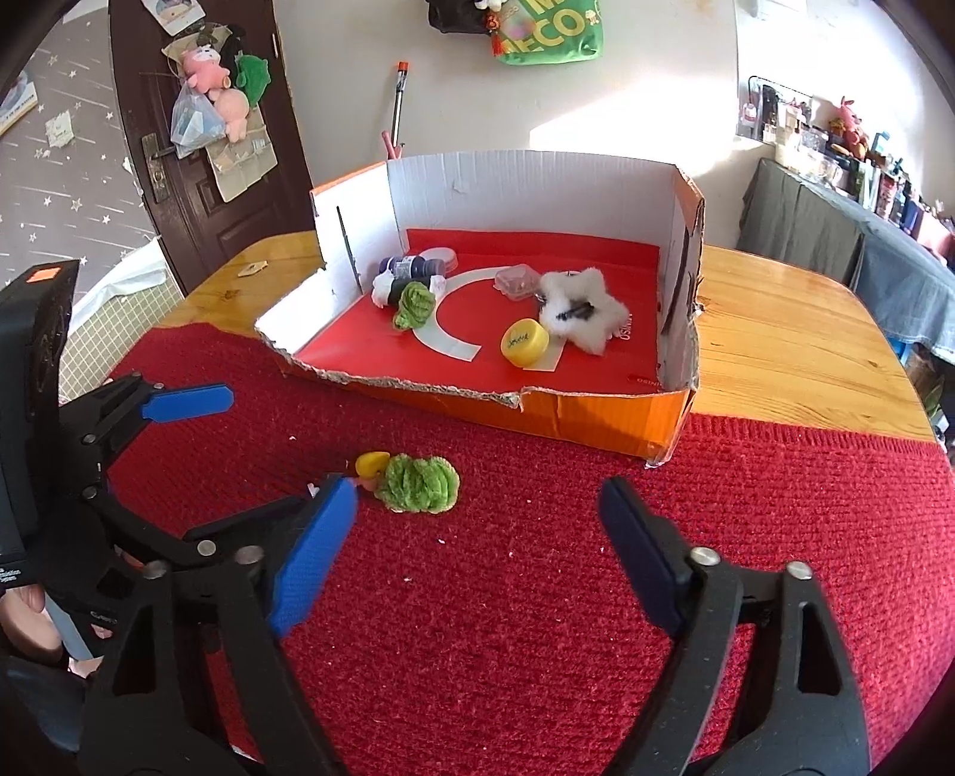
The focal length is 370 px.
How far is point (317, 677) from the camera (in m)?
0.111
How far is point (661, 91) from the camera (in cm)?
76.7
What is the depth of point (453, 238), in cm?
34.8
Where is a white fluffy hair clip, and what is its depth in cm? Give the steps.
Location: (578, 311)
Opposite edges: (539, 285), (623, 325)
Span in pixels = sqrt((623 - 539)**2 + (325 - 285)**2) = 93 px
True span ~ 6.2 cm
Depth = focal length * true span / span in pixels = 370 * 6.2 / 93 = 24.7 cm
